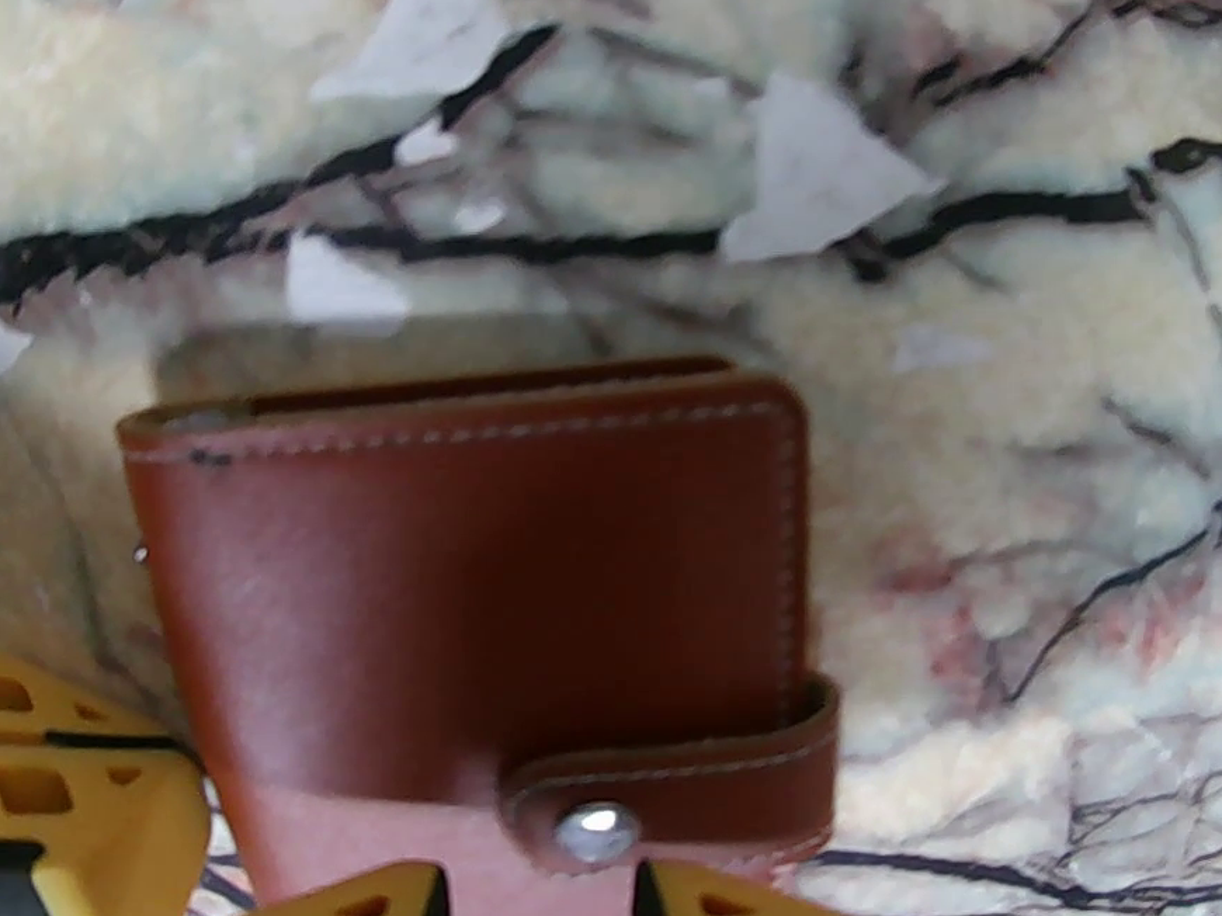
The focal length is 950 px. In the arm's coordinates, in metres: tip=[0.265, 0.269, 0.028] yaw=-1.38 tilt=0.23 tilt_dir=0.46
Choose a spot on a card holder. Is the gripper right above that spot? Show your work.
Card holder: at (497, 600)
Where the gripper would land: (575, 773)
Offset right in the picture ≈ -0.008 m
Offset up in the picture ≈ 0.020 m
Picture right, in the arm's axes = (cos(yaw), sin(yaw)) = (cos(-1.38), sin(-1.38)) = (0.190, -0.982)
Picture up, in the arm's axes = (-sin(yaw), cos(yaw)) = (0.982, 0.190)
Move = offset right × picture right + offset up × picture up = -0.008 × (0.190, -0.982) + 0.020 × (0.982, 0.190) = (0.018, 0.012) m
Target = tip + move = (0.265, 0.269) + (0.018, 0.012) = (0.283, 0.281) m
Distance to move = √(0.018² + 0.012²) = 0.022 m
Lined up (within 0.02 m)? 0.022 ≥ 0.02, so no
